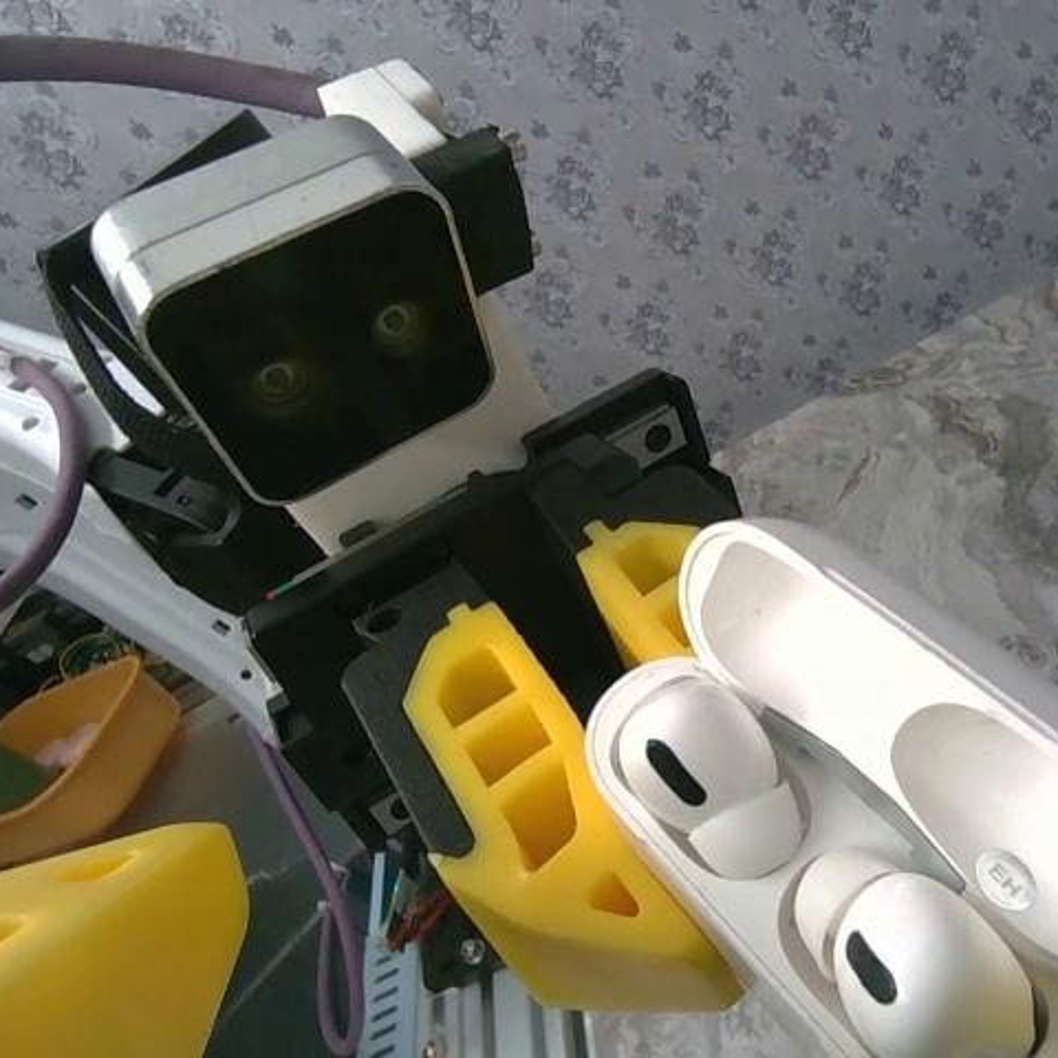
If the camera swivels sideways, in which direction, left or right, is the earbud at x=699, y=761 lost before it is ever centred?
left
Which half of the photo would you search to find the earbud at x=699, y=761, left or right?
right
